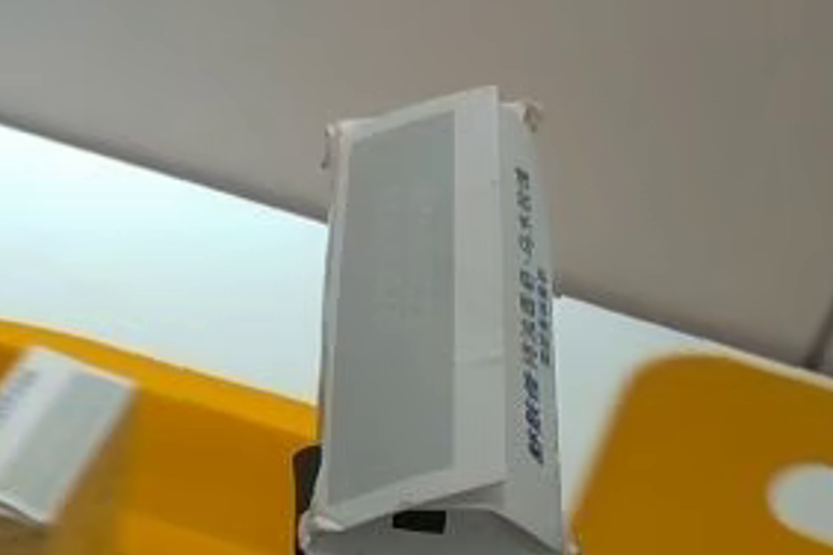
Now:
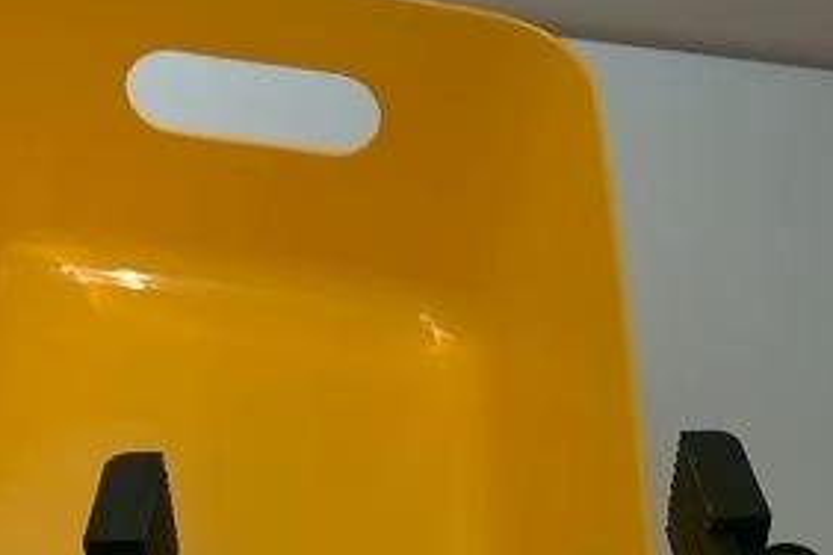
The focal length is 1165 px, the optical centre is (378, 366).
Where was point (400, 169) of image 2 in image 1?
out of view
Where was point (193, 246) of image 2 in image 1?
out of view
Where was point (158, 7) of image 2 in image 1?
out of view
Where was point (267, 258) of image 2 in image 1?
out of view
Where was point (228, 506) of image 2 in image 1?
out of view
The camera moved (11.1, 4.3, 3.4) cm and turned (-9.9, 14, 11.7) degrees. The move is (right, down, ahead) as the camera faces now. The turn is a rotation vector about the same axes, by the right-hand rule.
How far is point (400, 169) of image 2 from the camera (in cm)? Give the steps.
Match in image 1: out of view, so can't triangulate
Depth by eye ≈ 37.4 cm
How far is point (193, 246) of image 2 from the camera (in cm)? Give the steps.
Match in image 1: out of view, so can't triangulate
Depth by eye ≈ 40.8 cm
